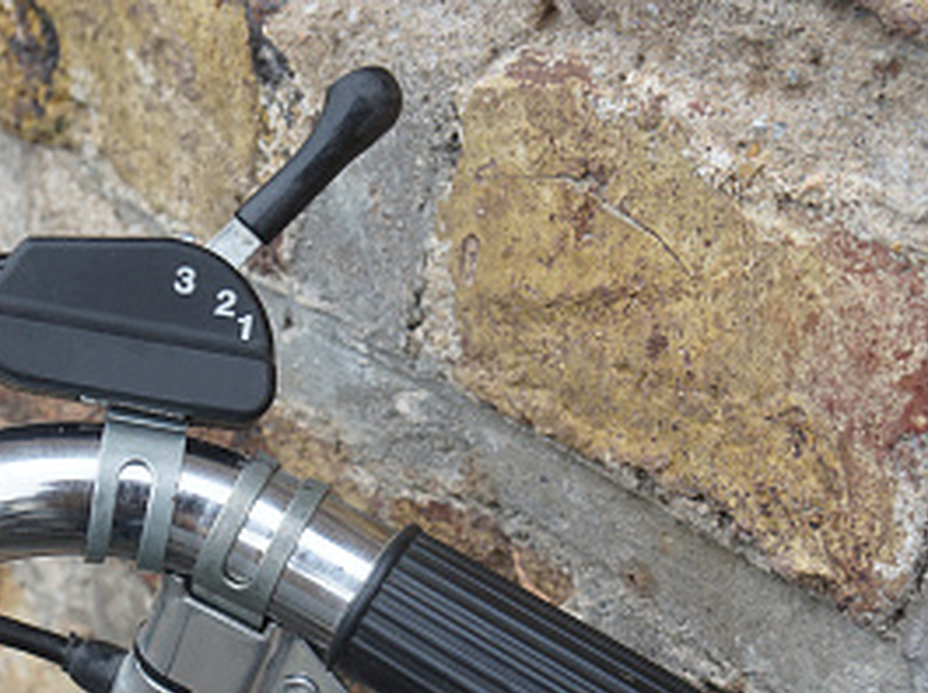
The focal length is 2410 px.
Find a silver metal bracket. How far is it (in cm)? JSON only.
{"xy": [218, 691], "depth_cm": 44.4}
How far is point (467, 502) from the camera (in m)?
0.508
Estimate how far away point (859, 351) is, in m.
0.426
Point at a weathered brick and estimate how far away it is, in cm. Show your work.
Pixel: (695, 330)
Opposite edges: (464, 141), (919, 512)
Span in the image = sqrt((919 - 464)^2 + (512 - 141)^2) = 587 px
Actual span ≈ 10.9 cm
Depth = focal length * actual span / span in the image = 2410 * 10.9 / 587 = 44.8 cm
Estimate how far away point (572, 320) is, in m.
0.467
